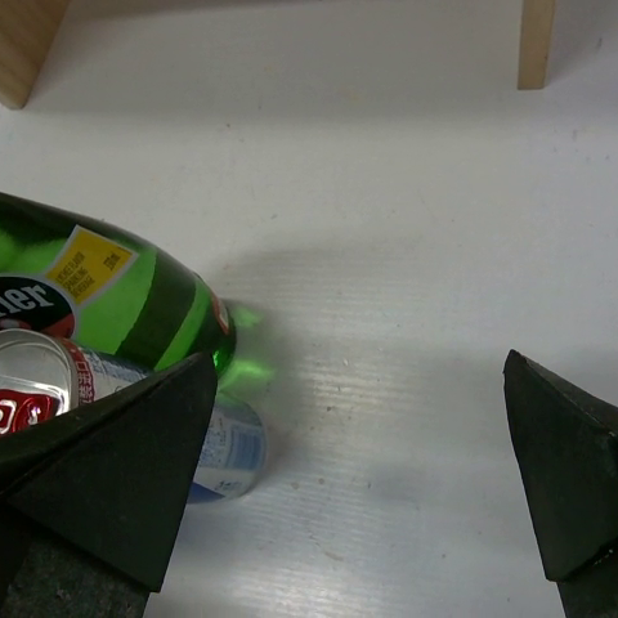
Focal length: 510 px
Q1. depth of the can located at (19, 379)
Use centimeters. Round it. Don't use digits.
A1. Fifteen centimetres

Q2. how far ahead of the gripper tips is the Perrier bottle located at (36, 267) along its axis
Use centimeters. Round it. Don't use digits.
A2. Four centimetres

